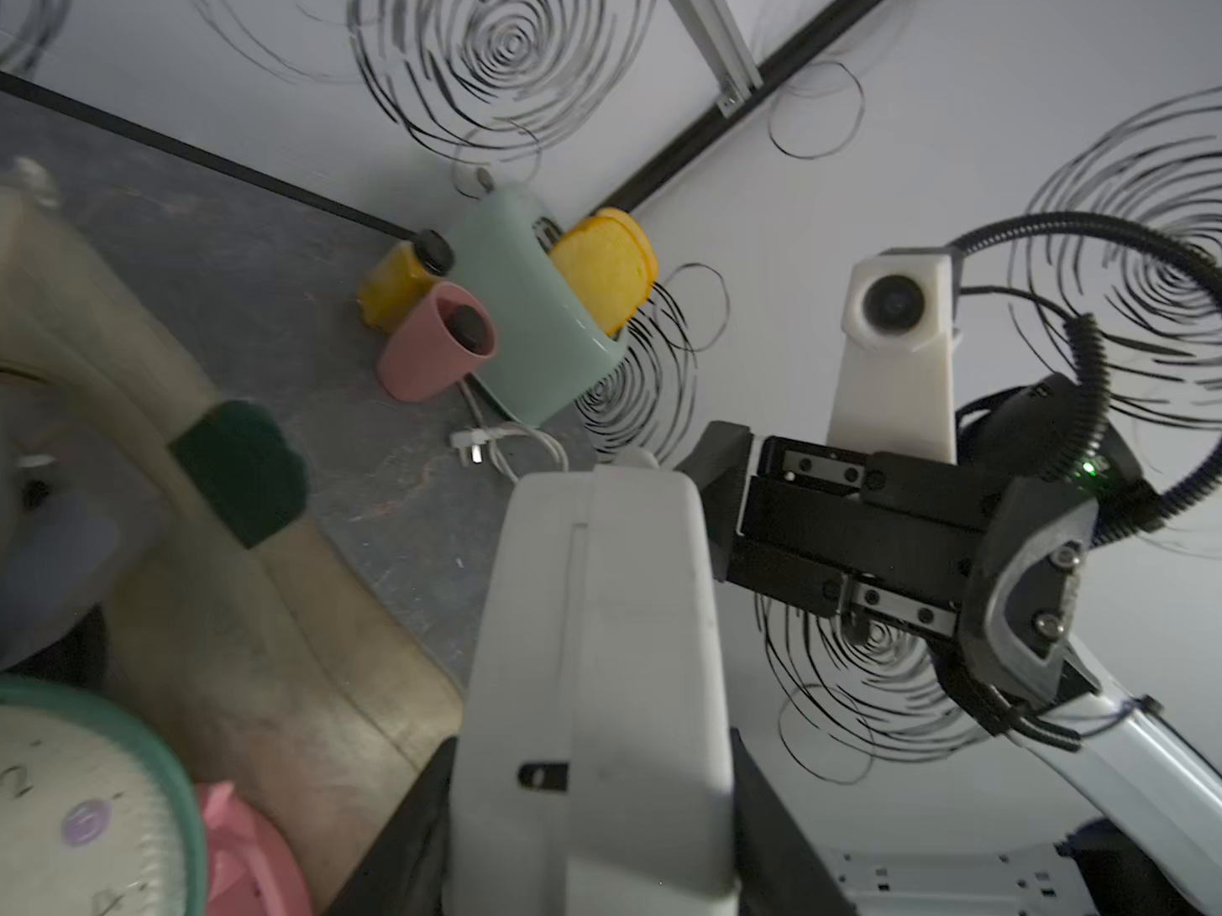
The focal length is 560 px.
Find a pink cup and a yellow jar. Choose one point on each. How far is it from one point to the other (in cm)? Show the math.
Pink cup: pixel (427, 360), depth ≈ 52.2 cm
Yellow jar: pixel (416, 266), depth ≈ 53.7 cm
Gap in the image plane ≈ 8.7 cm
Depth gap = 53.7 − 52.2 = 1.5 cm
Straight-line distance = √(gap in the image plane² + depth gap²) = √(8.7² + 1.5²) = 8.8 cm
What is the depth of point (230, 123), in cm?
52.9
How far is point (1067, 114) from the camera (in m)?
0.62
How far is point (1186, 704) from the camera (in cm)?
57.3
